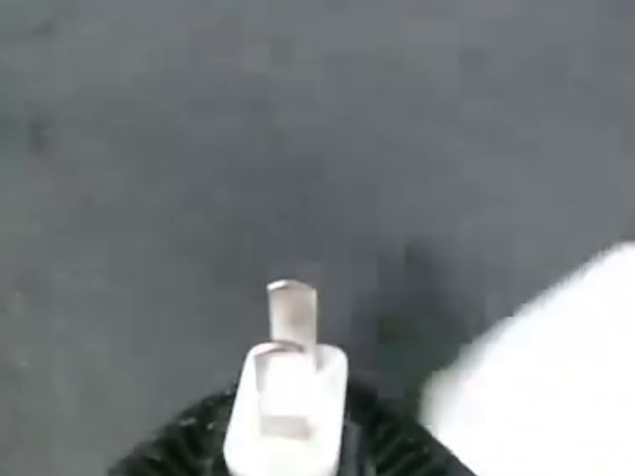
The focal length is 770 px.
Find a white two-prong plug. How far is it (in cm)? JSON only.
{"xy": [287, 459], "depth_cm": 11.5}
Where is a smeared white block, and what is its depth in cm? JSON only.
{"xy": [605, 393], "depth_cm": 14.1}
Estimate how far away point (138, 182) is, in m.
0.125
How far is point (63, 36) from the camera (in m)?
0.112
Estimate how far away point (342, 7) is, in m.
0.106
